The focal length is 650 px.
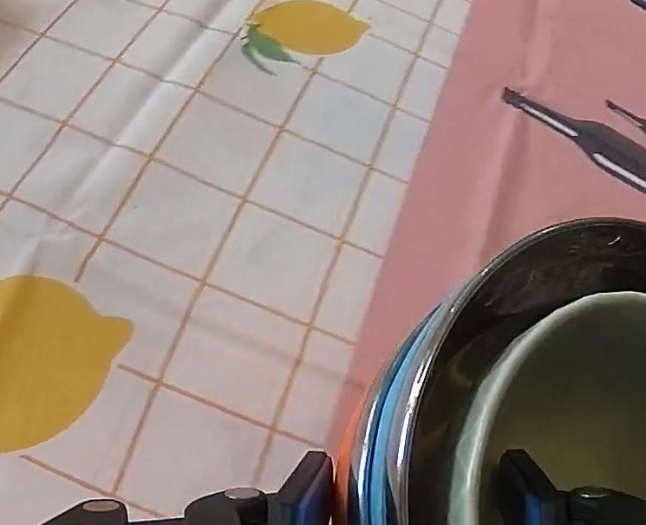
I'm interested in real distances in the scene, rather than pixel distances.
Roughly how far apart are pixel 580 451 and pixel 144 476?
159 mm

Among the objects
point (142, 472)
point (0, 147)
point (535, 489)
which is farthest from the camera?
point (0, 147)

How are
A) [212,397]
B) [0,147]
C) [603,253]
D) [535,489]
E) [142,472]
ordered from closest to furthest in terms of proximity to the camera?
[535,489] → [603,253] → [142,472] → [212,397] → [0,147]

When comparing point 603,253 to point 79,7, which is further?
point 79,7

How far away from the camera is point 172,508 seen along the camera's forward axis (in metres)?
0.227

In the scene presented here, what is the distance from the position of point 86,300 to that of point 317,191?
121 millimetres

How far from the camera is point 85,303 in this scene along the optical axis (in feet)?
0.838

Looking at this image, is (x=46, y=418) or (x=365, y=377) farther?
(x=365, y=377)

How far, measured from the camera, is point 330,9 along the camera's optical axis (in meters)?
0.382

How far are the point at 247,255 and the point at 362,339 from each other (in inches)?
2.46

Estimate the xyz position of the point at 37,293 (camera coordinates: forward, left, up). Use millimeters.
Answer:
(252, 120, -11)

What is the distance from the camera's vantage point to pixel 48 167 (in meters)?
0.281

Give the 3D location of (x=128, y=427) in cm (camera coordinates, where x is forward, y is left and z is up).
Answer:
(23.7, 7.6, -6.2)

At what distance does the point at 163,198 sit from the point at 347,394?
0.394ft

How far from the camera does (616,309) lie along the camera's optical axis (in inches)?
5.21

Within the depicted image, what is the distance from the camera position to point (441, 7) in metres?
0.416

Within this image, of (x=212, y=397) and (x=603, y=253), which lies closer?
(x=603, y=253)

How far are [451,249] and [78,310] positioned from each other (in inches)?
7.01

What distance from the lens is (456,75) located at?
0.383m

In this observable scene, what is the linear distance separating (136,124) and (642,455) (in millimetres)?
262

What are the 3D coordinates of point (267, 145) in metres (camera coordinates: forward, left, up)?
(0.319, 0.028, 0.058)

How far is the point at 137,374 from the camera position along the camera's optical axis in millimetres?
248

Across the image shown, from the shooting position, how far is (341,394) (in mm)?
265
